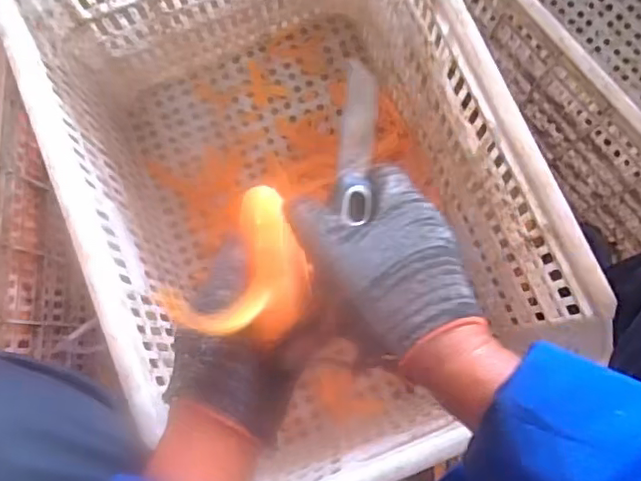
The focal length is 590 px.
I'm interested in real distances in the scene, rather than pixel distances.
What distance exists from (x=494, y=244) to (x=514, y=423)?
1.424ft

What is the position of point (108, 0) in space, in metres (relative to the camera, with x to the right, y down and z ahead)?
(-0.253, -0.285, 0.699)

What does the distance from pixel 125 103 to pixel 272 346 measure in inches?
25.40

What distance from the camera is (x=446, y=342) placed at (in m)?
0.311

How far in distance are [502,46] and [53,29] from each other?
21.24 inches

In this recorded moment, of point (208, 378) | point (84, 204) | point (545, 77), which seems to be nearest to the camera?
point (208, 378)

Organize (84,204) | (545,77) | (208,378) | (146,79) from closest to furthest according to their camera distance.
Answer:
(208,378)
(84,204)
(545,77)
(146,79)

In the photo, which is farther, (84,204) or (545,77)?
(545,77)

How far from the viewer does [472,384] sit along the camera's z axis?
306 millimetres

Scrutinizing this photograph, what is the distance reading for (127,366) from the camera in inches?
19.98

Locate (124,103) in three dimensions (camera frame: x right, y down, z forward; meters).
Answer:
(-0.295, -0.205, 0.879)

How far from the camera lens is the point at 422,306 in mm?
312

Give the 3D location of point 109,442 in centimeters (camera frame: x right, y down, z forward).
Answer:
(-14.4, 13.8, 39.4)

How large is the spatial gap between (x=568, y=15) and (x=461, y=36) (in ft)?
1.452

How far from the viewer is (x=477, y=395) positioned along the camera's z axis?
1.002 feet

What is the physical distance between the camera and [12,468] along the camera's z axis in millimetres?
351

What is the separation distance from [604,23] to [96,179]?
2.507 feet

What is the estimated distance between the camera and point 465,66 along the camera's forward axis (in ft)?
1.887

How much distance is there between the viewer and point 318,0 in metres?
0.887

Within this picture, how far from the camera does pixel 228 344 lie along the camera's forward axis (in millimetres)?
348

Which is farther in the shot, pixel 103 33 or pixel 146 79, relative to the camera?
pixel 146 79

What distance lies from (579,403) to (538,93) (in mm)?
532

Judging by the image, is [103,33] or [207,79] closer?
[103,33]
